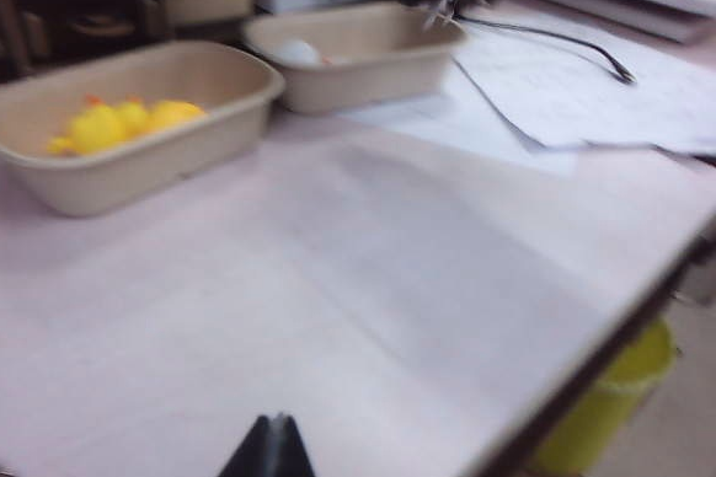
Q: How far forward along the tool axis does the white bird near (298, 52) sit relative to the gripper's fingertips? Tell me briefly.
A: Roughly 390 mm ahead of the tips.
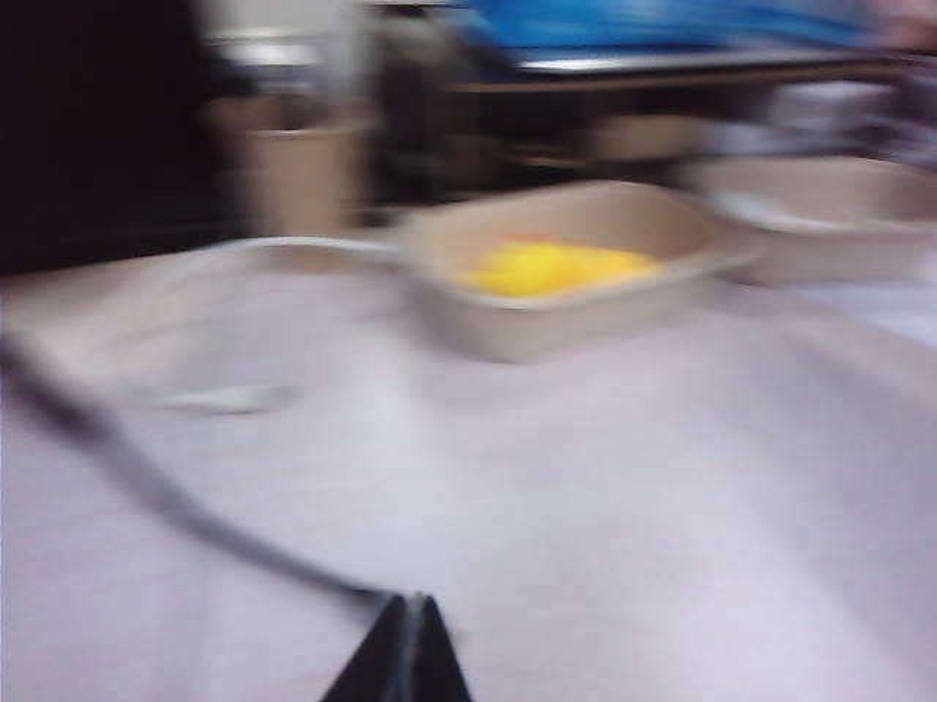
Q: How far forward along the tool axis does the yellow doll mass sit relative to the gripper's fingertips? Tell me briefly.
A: Roughly 280 mm ahead of the tips.
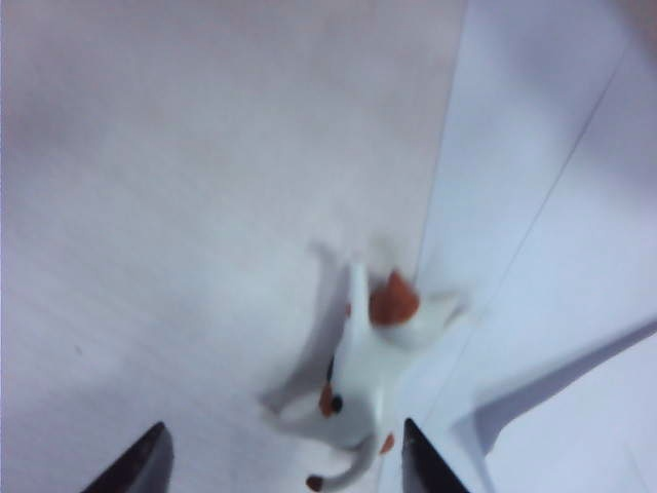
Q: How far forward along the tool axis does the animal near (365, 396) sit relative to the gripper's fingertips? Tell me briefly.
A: Roughly 18 mm ahead of the tips.
